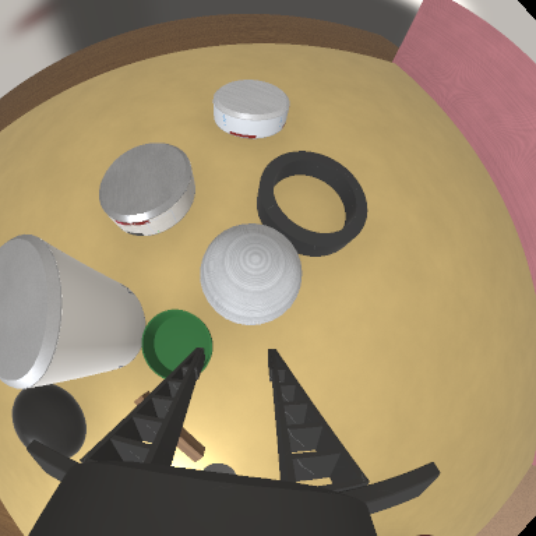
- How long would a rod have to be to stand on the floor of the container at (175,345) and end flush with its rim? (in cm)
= 2.0
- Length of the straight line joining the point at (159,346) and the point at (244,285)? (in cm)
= 9.4
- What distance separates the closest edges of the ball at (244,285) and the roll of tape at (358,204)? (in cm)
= 1.2
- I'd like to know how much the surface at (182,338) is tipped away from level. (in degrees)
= 0
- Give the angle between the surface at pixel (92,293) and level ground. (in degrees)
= 90
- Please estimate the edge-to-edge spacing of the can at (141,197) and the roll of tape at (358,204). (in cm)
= 5.6
